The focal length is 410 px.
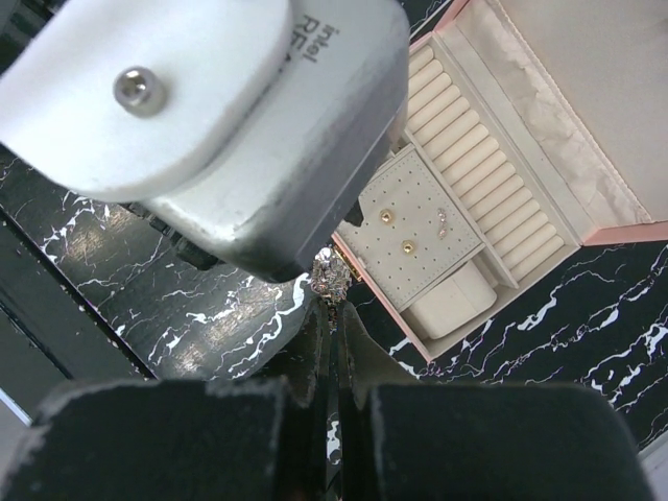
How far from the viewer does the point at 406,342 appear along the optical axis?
17.40 inches

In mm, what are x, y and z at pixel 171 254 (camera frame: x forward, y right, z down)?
(422, -172, -1)

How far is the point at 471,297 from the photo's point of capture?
35.5cm

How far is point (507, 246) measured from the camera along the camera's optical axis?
0.368 metres

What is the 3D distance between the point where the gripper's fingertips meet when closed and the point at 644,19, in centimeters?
24.5

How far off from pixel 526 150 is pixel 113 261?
41.3 cm

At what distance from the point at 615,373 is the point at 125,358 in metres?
0.537

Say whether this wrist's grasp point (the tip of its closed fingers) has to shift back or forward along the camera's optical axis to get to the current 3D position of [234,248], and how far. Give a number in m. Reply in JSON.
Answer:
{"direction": "back", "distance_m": 0.097}

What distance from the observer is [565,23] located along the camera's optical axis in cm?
26.7

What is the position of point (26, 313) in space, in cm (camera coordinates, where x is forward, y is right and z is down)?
(41.7, -32.2, 6.1)

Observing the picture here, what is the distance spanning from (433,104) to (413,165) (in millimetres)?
57

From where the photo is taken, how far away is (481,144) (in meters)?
0.360

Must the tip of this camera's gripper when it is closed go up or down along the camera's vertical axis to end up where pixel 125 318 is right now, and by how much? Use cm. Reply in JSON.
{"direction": "down", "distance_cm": 4.8}

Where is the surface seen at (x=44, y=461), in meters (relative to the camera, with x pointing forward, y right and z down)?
(0.030, -0.022, 0.015)

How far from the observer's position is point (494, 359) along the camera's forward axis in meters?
0.448

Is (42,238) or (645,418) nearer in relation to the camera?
(42,238)

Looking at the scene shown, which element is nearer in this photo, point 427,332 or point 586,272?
point 427,332

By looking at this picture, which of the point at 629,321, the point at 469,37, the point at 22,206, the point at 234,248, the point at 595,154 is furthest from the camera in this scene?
the point at 629,321

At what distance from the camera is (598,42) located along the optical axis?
0.257 m

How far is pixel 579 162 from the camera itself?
32.1 cm

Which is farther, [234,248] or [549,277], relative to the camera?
[549,277]

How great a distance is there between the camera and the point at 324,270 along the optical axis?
0.142 meters

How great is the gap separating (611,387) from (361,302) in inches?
11.86

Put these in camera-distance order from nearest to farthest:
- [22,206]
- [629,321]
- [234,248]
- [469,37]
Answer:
[234,248] → [469,37] → [22,206] → [629,321]

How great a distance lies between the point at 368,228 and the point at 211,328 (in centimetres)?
20.6

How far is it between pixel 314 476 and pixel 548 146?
35.3 centimetres

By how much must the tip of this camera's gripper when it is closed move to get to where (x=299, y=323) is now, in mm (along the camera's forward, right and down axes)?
(286, -40, 53)
